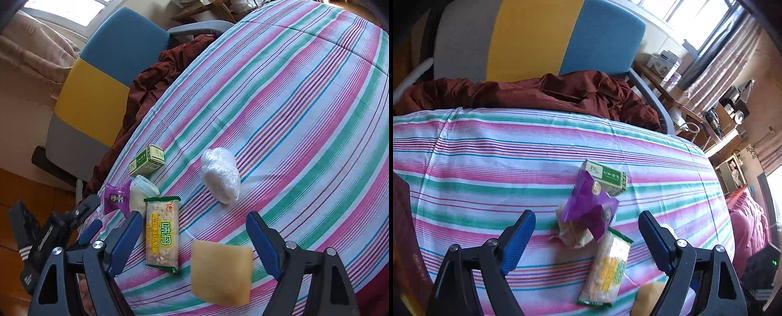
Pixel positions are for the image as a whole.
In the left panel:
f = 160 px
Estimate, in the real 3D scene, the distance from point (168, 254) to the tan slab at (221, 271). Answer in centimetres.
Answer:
Looks like 9.1 centimetres.
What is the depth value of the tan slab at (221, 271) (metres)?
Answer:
Approximately 0.111 metres.
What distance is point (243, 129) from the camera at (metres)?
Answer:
Roughly 0.190 metres.
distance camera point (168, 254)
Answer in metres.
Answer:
Its depth is about 0.175 metres.
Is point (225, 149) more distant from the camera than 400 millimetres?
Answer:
Nope.
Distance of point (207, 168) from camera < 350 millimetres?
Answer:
Yep.
